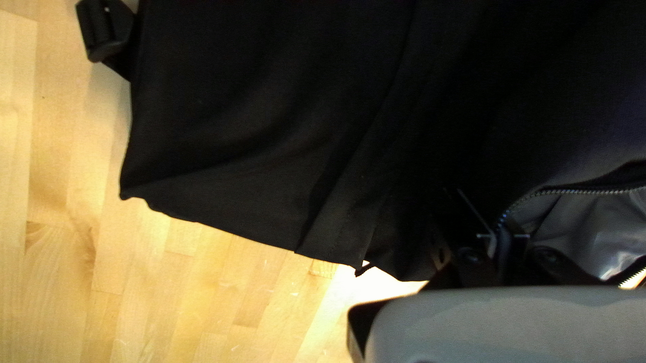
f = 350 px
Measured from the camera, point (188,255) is 34.4 centimetres away.
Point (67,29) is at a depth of 25.1 centimetres.
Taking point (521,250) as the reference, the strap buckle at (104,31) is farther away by 9.1 centimetres.
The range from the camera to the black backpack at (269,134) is 22.0 centimetres.
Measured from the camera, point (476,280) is 10.3 centimetres away.
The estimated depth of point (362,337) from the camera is 9.4 centimetres.
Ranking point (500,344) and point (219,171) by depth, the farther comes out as point (219,171).
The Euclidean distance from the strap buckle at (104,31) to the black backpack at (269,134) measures 11.5 centimetres.
